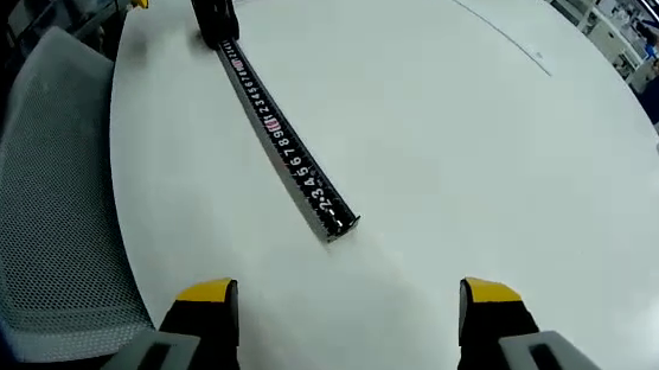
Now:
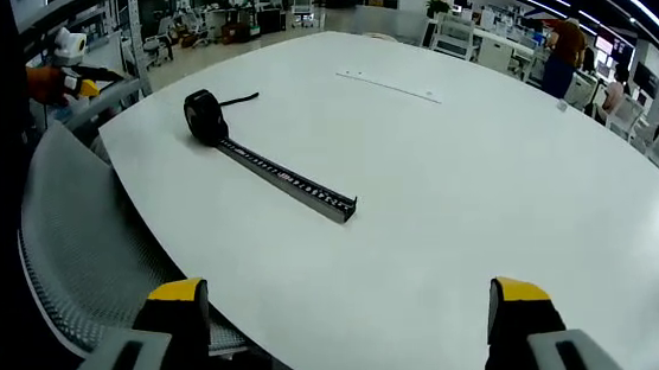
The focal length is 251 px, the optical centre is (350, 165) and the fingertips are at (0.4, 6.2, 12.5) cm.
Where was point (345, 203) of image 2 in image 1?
[340, 214]
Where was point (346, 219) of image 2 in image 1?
[332, 239]
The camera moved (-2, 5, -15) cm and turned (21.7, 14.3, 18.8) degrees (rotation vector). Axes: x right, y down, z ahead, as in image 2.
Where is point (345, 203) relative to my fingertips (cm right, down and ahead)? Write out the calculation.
In image 1: (340, 214)
Lens distortion: small
Corrected for the turn = (340, 214) rotated by (-21.7, -14.3, -18.8) degrees = (307, 342)
Shift in y = 342 − 203 = 139 px
Pixels from centre = 342 − 165 = 177 px
Depth = (focal length × move down − pixels from centre × move ahead) / shift = (251 × 5 − 177 × (-15)) / 139 = (1255 − (-2655)) / 139 = 3910 / 139 = 28.1 cm
Right of the camera = (x − centre x) × depth / focal length = (345 − 350) × 28.1 / 251 = -0.6 cm
Down from the camera = (y − centre y) × depth / focal length = (203 − 165) × 28.1 / 251 = 4.3 cm
Offset = (right, down, depth) − fingertips = (-0.6, 4.3, 28.1) − (0.4, 6.2, 12.5) = (-1.0, -1.9, 15.6) cm
Would closing now pinch that exact spot? no
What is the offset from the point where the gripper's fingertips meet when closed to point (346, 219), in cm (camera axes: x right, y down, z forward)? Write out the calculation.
In image 1: (332, 239)
Lens distortion: small
Corrected for the turn = (332, 239) rotated by (-21.7, -14.3, -18.8) degrees = (306, 382)
Shift in y = 382 − 219 = 163 px
Pixels from centre = 382 − 165 = 217 px
Depth = (focal length × move down − pixels from centre × move ahead) / shift = (251 × 5 − 217 × (-15)) / 163 = (1255 − (-3255)) / 163 = 4510 / 163 = 27.7 cm
Right of the camera = (x − centre x) × depth / focal length = (346 − 350) × 27.7 / 251 = -0.4 cm
Down from the camera = (y − centre y) × depth / focal length = (219 − 165) × 27.7 / 251 = 6.0 cm
Offset = (right, down, depth) − fingertips = (-0.4, 6.0, 27.7) − (0.4, 6.2, 12.5) = (-0.8, -0.2, 15.2) cm
Would closing now pinch that exact spot? no
